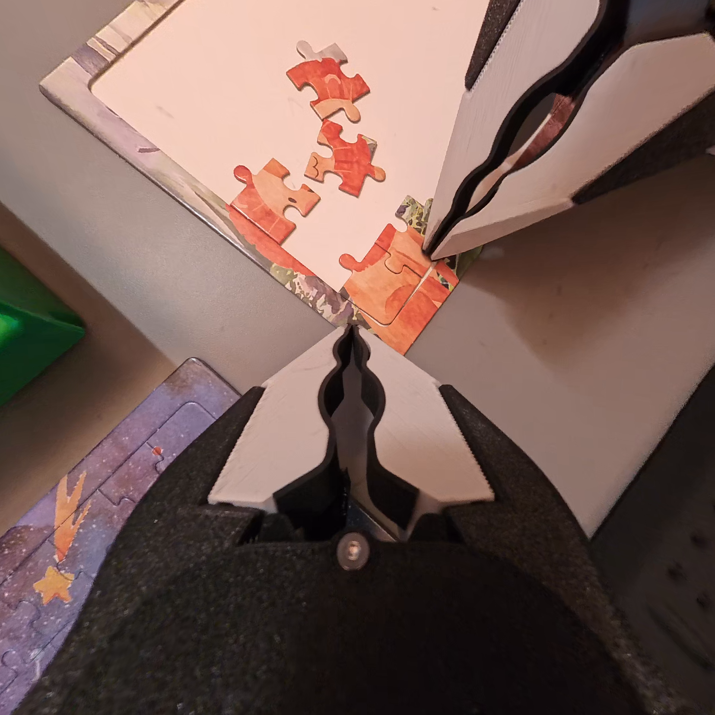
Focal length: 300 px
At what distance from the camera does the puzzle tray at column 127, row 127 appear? approx. 14.7 centimeters
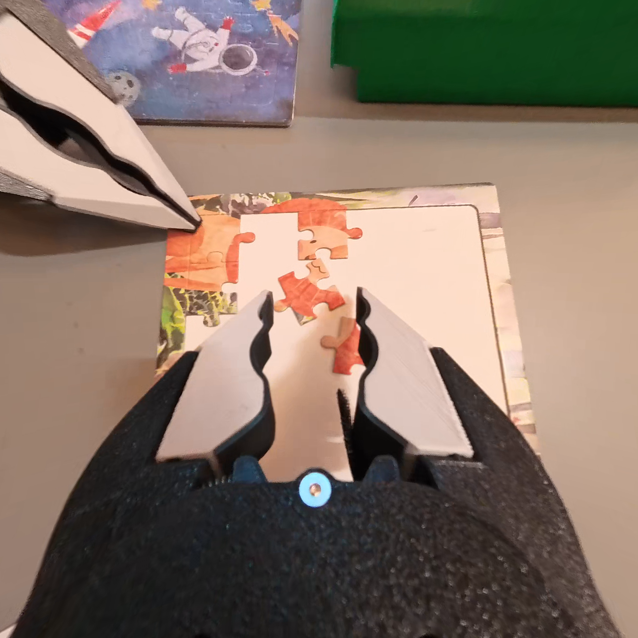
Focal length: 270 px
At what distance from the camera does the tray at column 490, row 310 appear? approx. 16.2 centimeters
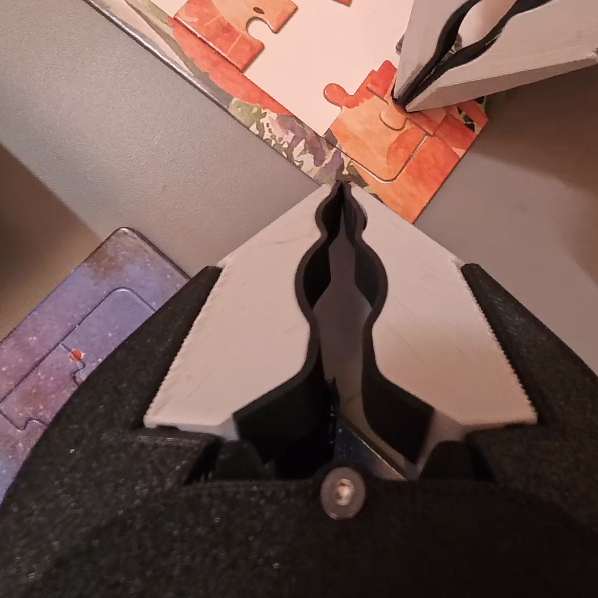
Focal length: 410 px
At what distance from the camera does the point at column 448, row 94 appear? approx. 12.4 centimeters
